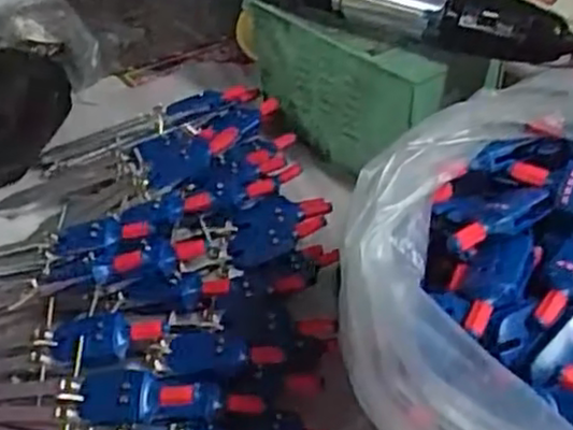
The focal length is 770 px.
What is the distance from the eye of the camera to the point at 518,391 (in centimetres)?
24.1

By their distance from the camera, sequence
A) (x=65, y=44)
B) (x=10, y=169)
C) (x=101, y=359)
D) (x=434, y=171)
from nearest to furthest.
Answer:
1. (x=434, y=171)
2. (x=101, y=359)
3. (x=10, y=169)
4. (x=65, y=44)

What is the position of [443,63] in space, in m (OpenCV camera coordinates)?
(0.095, -0.092, 0.465)

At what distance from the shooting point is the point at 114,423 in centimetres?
34.5

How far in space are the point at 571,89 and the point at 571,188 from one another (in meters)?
0.046

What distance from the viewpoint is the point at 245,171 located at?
476 mm

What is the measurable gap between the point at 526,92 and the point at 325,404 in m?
0.171

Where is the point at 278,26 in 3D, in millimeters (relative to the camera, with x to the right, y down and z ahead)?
(-5, -128, 519)

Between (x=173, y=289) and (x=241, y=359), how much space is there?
55mm

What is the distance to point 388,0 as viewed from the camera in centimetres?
47.5

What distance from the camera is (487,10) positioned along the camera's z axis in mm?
441

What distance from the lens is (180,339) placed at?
38.2 centimetres

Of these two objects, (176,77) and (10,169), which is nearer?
(10,169)

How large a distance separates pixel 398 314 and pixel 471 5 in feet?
0.778

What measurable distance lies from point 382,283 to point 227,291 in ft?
0.409

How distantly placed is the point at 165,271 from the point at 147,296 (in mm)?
16

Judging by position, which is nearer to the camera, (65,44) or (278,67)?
(278,67)

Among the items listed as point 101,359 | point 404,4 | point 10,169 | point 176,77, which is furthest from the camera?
point 176,77

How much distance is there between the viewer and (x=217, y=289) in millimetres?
399

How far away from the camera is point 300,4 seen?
1.694 feet

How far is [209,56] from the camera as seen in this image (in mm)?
680

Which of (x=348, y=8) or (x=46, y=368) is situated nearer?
(x=46, y=368)

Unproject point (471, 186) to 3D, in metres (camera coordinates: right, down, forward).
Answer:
(0.083, -0.013, 0.342)
